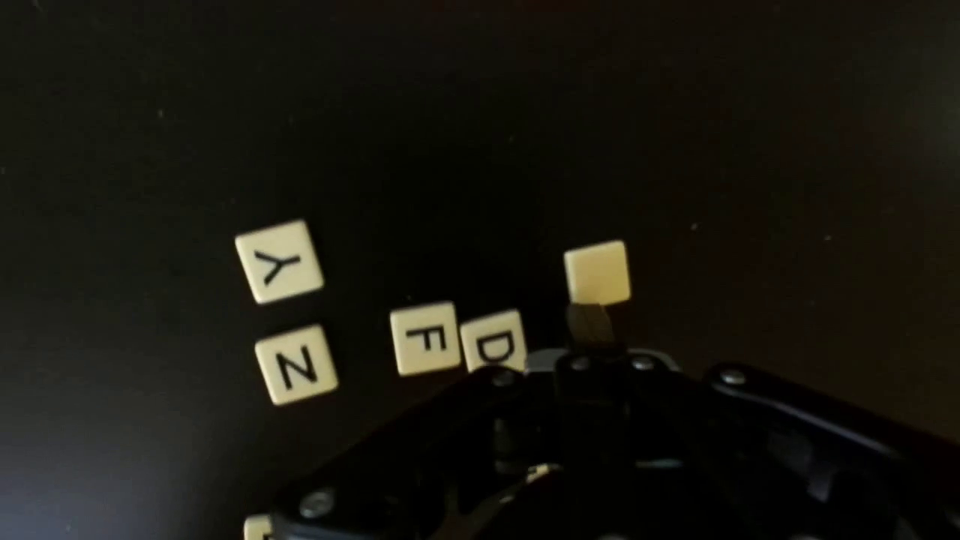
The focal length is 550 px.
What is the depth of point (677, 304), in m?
0.180
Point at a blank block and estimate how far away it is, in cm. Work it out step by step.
Location: (598, 272)
Endpoints: (567, 279), (627, 270)
Size in pixels = √((627 - 567)² + (279 - 270)²) = 61 px
Real size ≈ 2.0 cm
Depth = focal length · real size / size in pixels = 550 · 2.0 / 61 = 18.0 cm
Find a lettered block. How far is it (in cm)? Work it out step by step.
Location: (295, 361)
Endpoints: (263, 374), (330, 355)
Size in pixels = √((330 - 263)² + (374 - 355)²) = 70 px
Real size ≈ 1.9 cm
Depth = focal length · real size / size in pixels = 550 · 1.9 / 70 = 14.9 cm
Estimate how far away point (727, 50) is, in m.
0.165
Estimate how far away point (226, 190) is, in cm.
14.7
